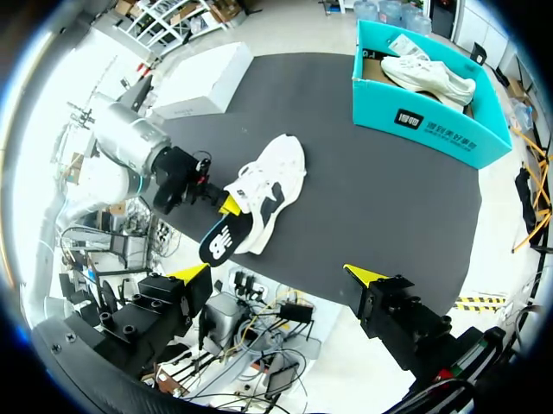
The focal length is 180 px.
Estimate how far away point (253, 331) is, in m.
0.986
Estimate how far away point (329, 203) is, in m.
0.388
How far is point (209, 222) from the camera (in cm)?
48.8
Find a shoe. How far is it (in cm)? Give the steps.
Position in the image: (275, 172)
Edges: (238, 177), (284, 207)
Size in pixels = √((284 - 238)² + (207 - 177)²) = 55 px
Physical size ≈ 11.4 cm
Distance = focal length · physical size / size in pixels = 180 · 11.4 / 55 = 37.3 cm
